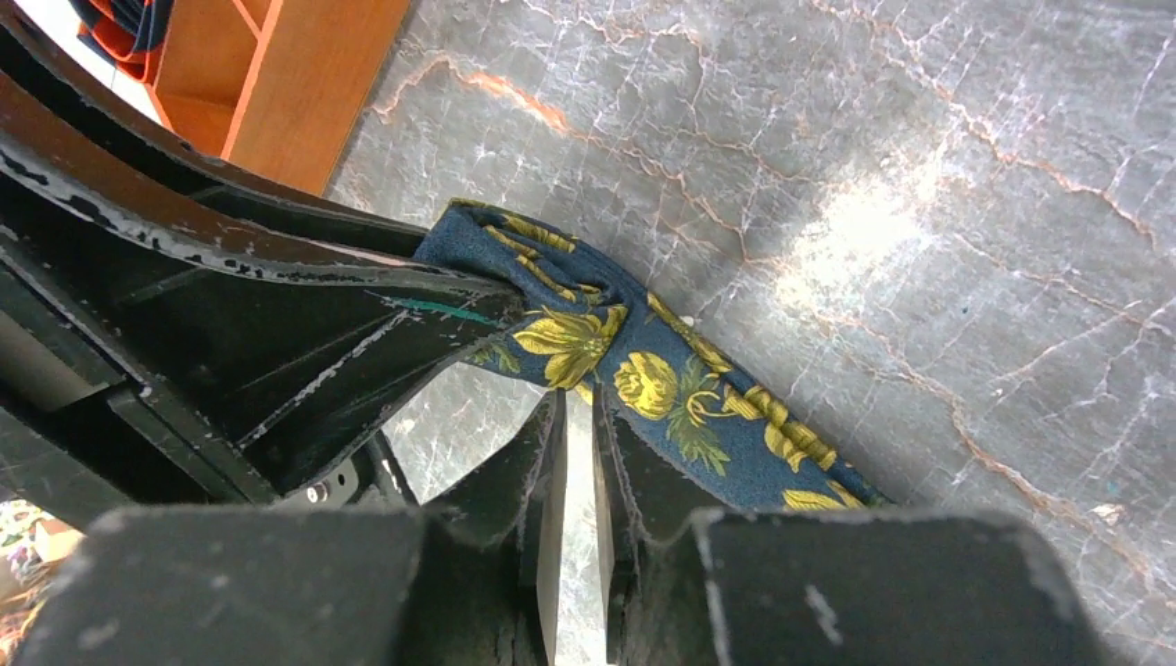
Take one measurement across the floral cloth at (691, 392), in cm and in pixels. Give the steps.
Actual size ≈ 13.6 cm
Edge pixels: (422, 244), (885, 499)
Size in the image = sqrt((885 - 422)^2 + (499 - 244)^2) = 529 px
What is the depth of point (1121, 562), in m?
0.126
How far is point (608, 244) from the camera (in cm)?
19.9
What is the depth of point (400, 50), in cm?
25.7
